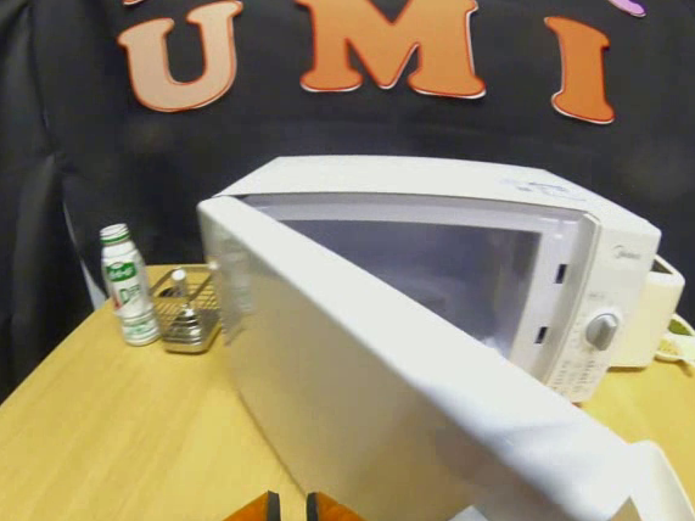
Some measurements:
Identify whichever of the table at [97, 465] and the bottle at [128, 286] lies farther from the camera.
bottle
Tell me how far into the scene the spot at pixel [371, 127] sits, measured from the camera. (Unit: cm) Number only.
75.2
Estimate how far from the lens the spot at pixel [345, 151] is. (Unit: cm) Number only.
78.1
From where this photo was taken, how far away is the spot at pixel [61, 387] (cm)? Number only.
39.9
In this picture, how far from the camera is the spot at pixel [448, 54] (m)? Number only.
0.656
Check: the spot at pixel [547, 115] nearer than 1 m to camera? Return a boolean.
True
